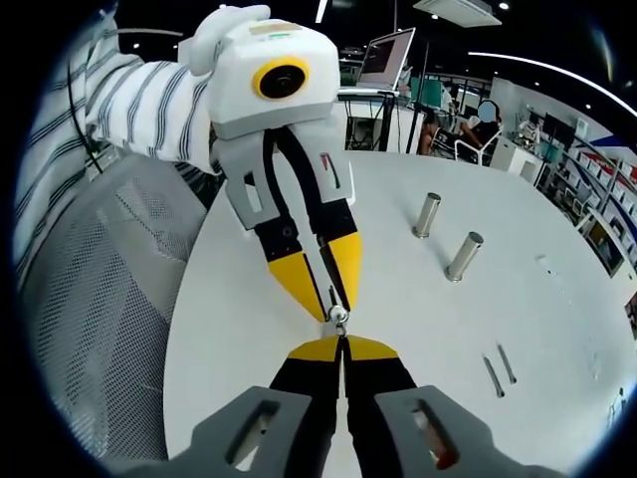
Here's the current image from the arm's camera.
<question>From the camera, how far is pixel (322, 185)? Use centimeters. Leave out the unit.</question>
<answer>12</answer>
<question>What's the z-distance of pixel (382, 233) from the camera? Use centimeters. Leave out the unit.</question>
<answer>28</answer>
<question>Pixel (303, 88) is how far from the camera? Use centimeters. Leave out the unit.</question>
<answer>9</answer>
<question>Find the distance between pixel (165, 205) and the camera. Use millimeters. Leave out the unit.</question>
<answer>230</answer>
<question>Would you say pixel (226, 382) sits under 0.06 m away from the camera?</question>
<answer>nope</answer>
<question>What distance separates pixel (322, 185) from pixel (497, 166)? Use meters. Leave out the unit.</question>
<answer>3.60</answer>
